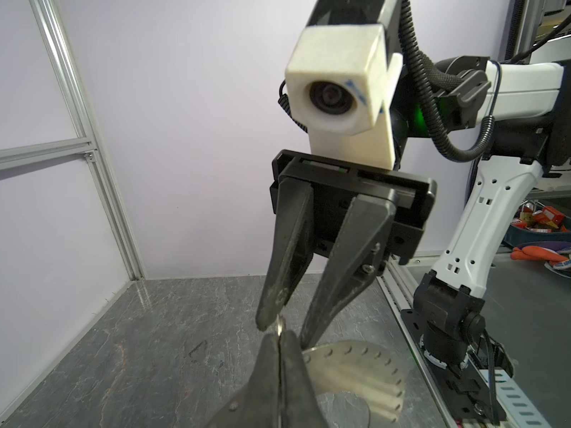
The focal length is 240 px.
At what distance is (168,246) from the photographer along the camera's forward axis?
745 mm

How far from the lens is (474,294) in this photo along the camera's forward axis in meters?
0.359

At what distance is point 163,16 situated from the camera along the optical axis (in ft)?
1.745

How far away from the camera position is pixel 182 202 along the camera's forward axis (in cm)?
69.1

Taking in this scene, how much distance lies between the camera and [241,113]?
1.969ft

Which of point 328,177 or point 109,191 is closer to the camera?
point 328,177

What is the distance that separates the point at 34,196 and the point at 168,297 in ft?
1.210

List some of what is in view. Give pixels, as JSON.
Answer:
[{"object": "key ring", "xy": [353, 371]}]

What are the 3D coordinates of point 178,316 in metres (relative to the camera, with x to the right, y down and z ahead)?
(-0.263, 0.236, 0.582)

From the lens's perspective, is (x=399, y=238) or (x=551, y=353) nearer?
(x=399, y=238)

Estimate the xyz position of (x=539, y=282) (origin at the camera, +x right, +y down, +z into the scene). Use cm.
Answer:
(59.7, 15.0, 59.8)

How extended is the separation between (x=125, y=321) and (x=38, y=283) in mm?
197

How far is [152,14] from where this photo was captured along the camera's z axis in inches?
20.91

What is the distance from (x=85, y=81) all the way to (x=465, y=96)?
794 mm

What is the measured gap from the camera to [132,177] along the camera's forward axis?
26.32 inches

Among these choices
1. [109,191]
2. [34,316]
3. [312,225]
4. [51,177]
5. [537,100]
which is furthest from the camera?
[109,191]

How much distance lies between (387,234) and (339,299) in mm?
40

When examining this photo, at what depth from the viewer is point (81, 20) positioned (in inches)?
21.15
